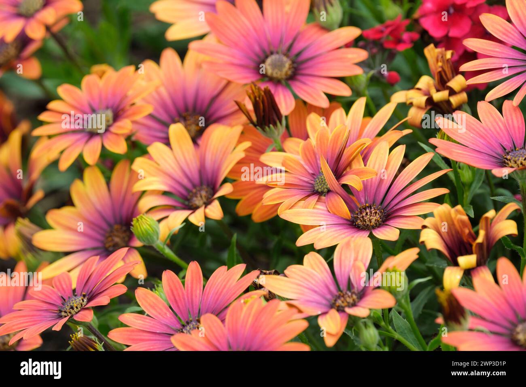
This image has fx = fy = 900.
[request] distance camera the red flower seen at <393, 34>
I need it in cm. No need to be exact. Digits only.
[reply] 42
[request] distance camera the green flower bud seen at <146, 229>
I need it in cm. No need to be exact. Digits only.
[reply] 35
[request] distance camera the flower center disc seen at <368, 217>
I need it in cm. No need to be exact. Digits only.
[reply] 34
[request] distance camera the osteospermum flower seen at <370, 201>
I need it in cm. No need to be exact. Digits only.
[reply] 35
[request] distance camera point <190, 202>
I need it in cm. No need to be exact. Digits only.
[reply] 39
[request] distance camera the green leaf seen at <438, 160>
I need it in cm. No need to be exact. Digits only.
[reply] 36
